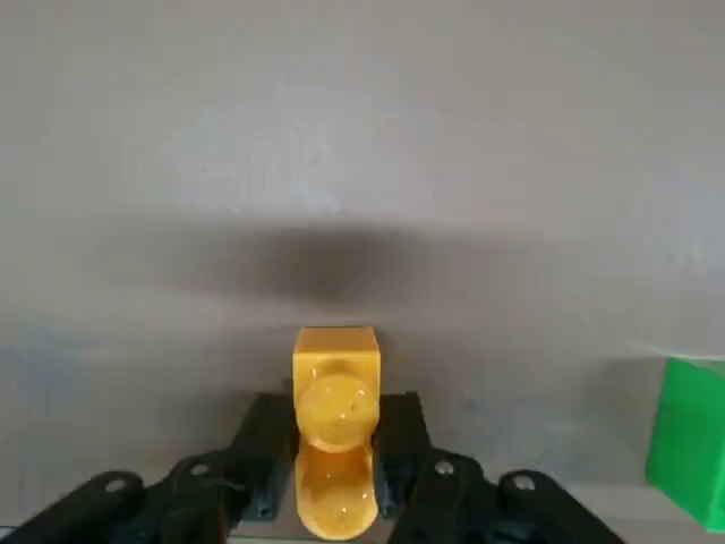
Query: State how much farther from the camera the spot at 640,350 is than the orange block at 334,436. A rough figure will do.
Result: 79 millimetres
Query: How far off is the spot at 181,257 from the spot at 603,179? A rough figure will do.
Result: 186 millimetres
Query: Looking at this photo, what's the depth of the spot at 27,513? A rough figure will do.
Result: 190 millimetres
